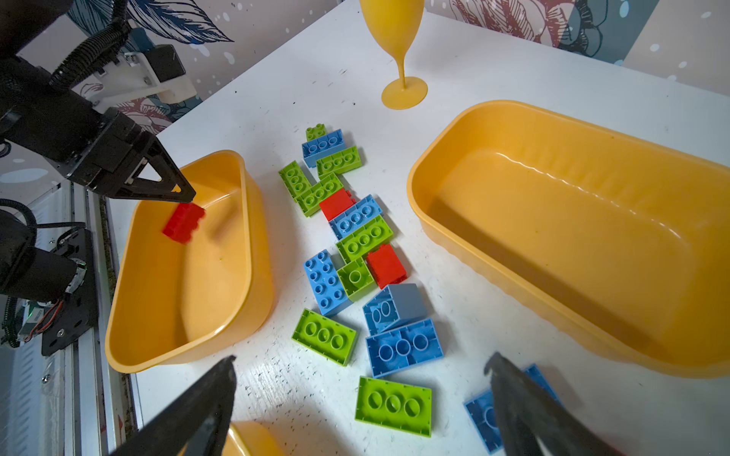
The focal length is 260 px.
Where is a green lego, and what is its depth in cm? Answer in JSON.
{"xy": [394, 406], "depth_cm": 22.2}
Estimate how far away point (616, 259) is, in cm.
23.5
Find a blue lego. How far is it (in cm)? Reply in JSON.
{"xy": [333, 301], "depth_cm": 26.6}
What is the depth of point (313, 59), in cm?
54.5
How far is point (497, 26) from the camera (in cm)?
44.9
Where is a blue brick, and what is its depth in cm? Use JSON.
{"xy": [409, 345], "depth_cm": 22.7}
